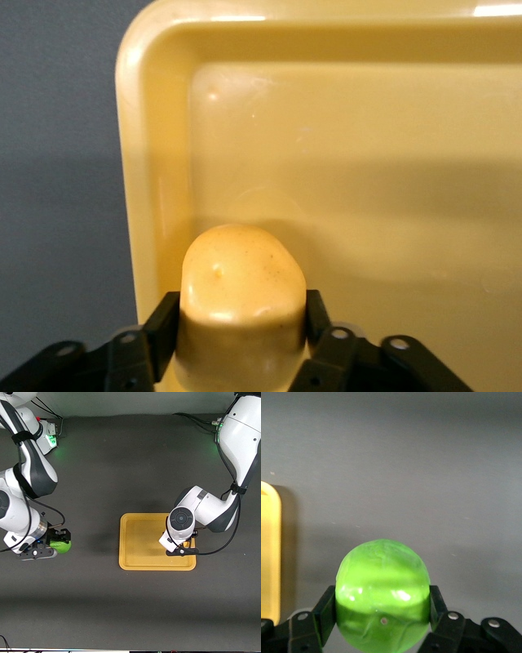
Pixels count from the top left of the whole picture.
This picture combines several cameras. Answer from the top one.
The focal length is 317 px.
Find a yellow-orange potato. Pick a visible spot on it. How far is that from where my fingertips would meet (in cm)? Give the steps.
Where the fingertips would meet: pixel (244, 319), depth: about 16.4 cm
Yellow-orange potato: pixel (240, 311), depth: about 12.8 cm
Ahead = object depth - fingertip depth = 12.8 - 16.4 = -3.6 cm
Right of the fingertips: about 0.1 cm
Down from the fingertips: about -1.7 cm
Straight-line distance = sqrt(ahead^2 + right^2 + down^2) = sqrt((-3.6)^2 + 0.1^2 + (-1.7)^2) = 4.0 cm
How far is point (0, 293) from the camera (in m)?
0.231
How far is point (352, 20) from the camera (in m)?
0.128
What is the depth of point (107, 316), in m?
0.221
